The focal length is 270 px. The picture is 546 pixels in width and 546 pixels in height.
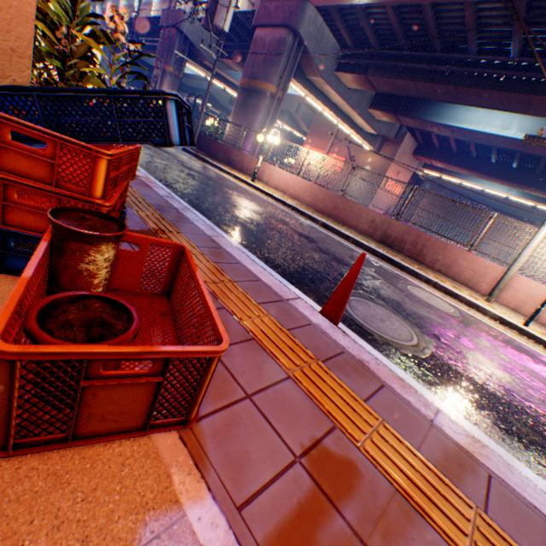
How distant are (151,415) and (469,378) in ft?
11.4

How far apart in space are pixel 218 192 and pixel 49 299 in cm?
728

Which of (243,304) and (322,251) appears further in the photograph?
(322,251)

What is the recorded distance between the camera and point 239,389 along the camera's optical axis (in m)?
1.36

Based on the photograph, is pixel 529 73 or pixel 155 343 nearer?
pixel 155 343

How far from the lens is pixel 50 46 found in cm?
197

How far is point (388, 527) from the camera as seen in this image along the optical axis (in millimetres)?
1040

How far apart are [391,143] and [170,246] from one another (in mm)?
32301

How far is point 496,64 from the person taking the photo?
12.5 m

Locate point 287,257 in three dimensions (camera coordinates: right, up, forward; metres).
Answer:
(0.25, 0.27, 4.61)

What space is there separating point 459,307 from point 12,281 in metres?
7.80

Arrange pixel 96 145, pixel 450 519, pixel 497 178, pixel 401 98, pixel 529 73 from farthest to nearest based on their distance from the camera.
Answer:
pixel 497 178, pixel 401 98, pixel 529 73, pixel 96 145, pixel 450 519

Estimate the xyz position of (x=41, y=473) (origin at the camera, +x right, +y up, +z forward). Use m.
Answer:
(-0.67, -0.58, 0.79)

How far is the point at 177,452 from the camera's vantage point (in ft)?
3.23

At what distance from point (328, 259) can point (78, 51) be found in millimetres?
4599

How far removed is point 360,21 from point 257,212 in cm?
1444

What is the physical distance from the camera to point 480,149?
25.0 m

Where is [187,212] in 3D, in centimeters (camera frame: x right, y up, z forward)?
(-120, 84, 382)

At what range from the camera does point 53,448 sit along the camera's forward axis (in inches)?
33.4

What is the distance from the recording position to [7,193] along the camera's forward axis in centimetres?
129

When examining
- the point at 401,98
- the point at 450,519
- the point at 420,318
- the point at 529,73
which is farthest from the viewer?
the point at 401,98

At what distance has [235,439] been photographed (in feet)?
3.65

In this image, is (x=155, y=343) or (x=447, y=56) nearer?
(x=155, y=343)
